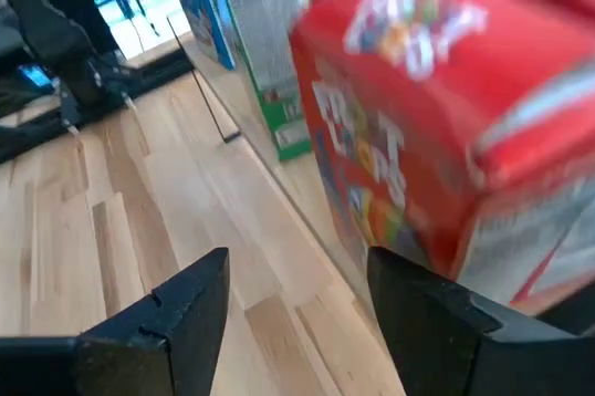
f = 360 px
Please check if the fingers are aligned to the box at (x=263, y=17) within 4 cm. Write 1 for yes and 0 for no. 0
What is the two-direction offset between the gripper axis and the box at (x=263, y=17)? 1.3 cm left; 7.7 cm up
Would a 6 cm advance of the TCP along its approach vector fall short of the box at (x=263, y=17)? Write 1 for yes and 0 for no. 1
